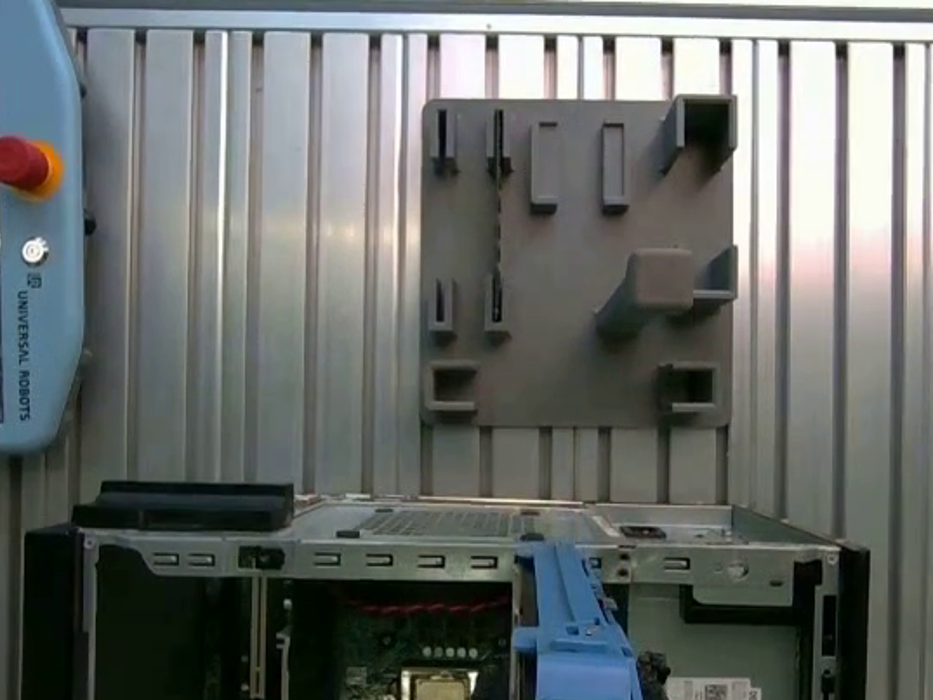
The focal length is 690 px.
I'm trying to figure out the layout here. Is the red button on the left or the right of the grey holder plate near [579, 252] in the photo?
left

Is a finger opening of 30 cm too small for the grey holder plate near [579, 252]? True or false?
False

